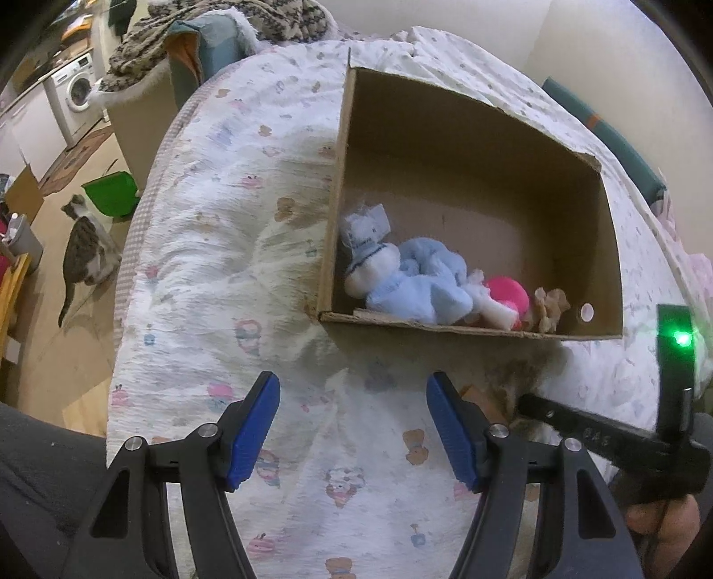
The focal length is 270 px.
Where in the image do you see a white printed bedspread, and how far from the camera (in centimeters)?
[249,249], 24.0 centimeters

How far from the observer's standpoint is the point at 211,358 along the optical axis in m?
0.182

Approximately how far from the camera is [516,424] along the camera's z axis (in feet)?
0.610

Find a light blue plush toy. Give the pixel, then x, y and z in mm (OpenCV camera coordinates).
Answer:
(415,284), at (41, -12, 178)

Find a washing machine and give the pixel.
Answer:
[76, 94]

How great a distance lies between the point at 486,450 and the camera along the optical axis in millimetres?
67

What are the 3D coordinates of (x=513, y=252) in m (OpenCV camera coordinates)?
(0.176, -0.055, 0.262)

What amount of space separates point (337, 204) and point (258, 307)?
0.107 m

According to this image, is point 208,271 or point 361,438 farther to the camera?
point 208,271

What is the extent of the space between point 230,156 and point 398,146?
0.190 m

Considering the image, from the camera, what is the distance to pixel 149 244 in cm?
21.4

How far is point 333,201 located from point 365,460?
0.168 m

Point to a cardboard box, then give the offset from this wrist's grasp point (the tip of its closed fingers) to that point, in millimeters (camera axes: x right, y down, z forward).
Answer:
(445, 329), offset (48, -21, 6)

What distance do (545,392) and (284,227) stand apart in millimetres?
298

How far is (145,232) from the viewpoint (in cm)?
22.5

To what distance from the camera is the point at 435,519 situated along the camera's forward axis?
0.487 feet

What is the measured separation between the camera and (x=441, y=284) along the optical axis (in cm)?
17.8

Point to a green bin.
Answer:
(111, 194)

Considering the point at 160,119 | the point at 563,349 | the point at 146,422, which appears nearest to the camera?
the point at 146,422

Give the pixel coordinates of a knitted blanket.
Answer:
[289, 20]

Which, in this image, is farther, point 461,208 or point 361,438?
point 461,208

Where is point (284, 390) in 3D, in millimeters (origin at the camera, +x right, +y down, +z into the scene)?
(-47, 61, 180)

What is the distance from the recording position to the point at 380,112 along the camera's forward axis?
193 mm
